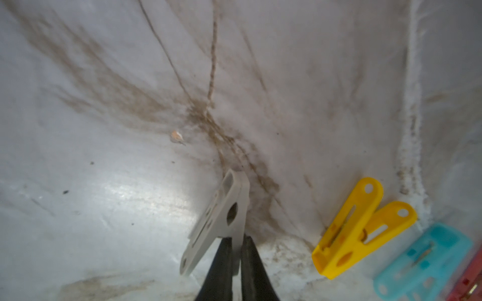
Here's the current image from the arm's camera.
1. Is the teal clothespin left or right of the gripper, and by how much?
10.2 cm to the right.
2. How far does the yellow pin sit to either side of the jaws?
5.9 cm to the right.
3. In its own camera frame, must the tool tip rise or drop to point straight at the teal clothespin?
Down.
